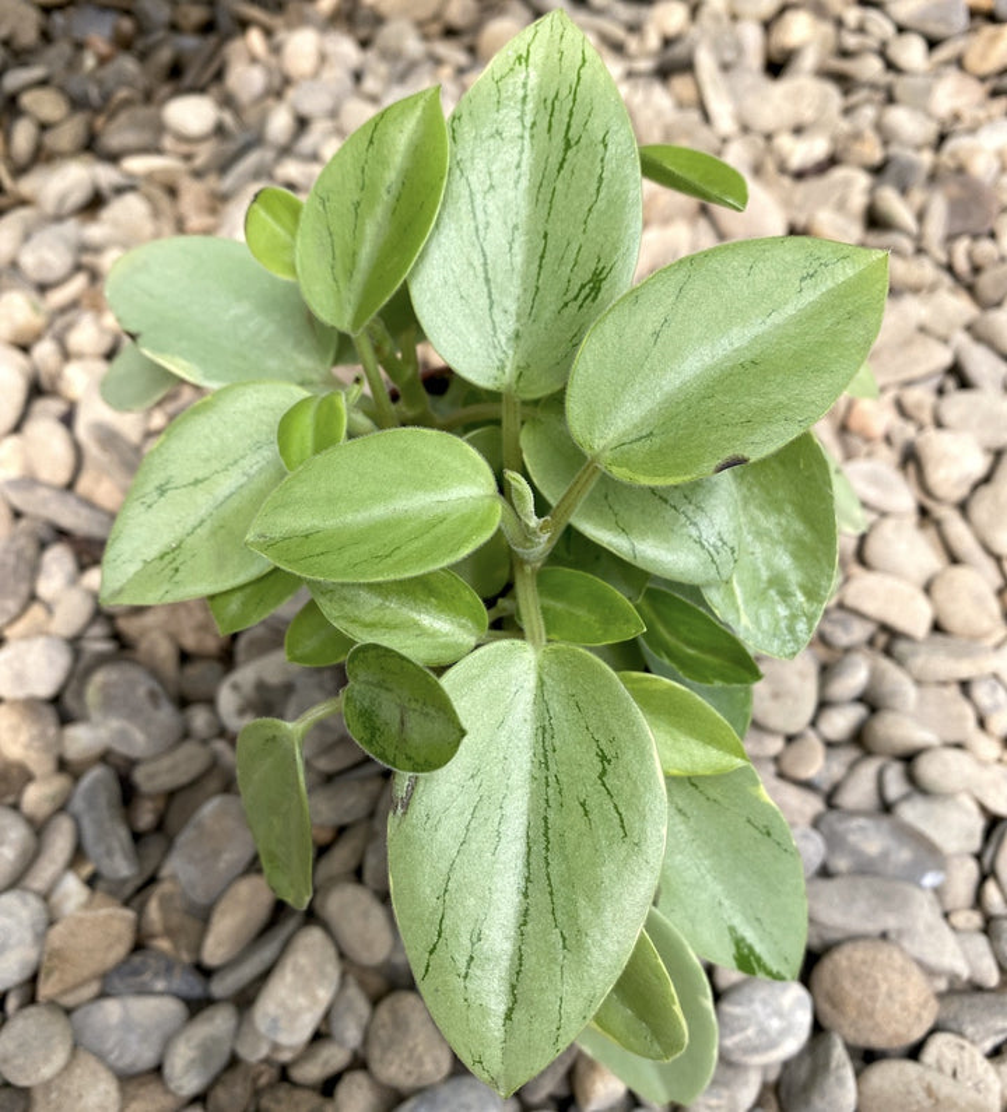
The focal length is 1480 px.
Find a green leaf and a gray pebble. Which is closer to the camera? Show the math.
Green leaf: at (527, 855), depth ≈ 30.6 cm
Gray pebble: at (880, 848), depth ≈ 44.2 cm
Compare the depths: 30.6 < 44.2
Answer: green leaf
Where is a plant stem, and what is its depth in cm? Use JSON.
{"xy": [375, 381], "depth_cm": 36.1}
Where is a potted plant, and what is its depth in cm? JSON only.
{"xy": [515, 540], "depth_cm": 33.1}
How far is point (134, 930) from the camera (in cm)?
43.0
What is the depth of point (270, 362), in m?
0.387
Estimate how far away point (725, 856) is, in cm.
35.6
